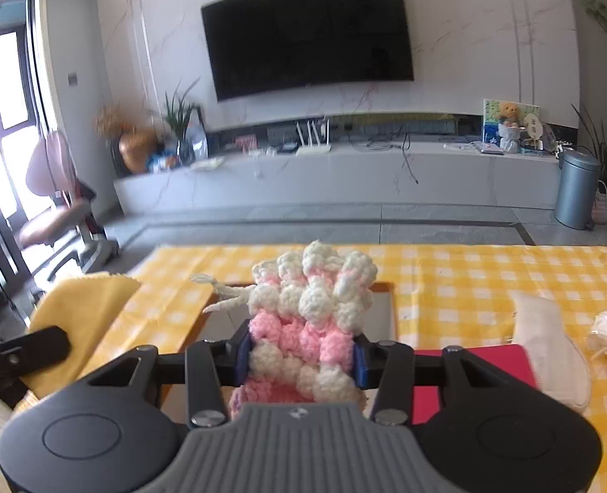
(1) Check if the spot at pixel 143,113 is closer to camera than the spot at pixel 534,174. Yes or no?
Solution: no
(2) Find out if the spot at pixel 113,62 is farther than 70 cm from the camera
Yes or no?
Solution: yes
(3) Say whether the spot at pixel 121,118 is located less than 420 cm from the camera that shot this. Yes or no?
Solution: yes
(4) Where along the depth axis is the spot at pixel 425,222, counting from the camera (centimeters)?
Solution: about 142 cm
